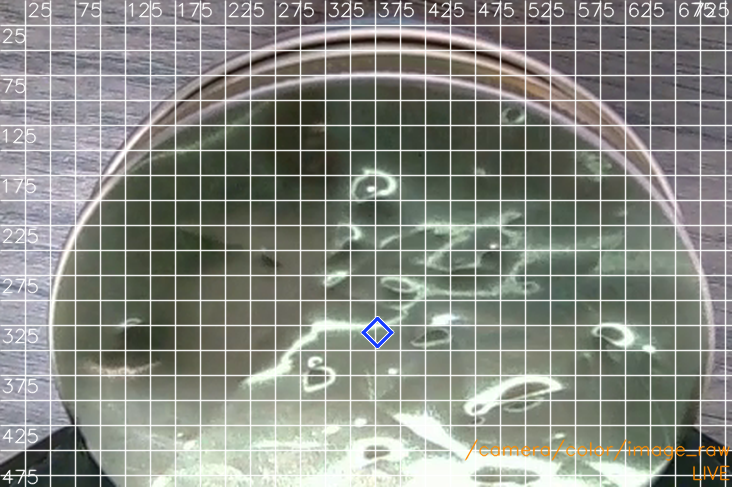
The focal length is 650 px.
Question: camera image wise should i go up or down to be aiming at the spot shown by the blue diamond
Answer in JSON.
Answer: {"answer": "up"}

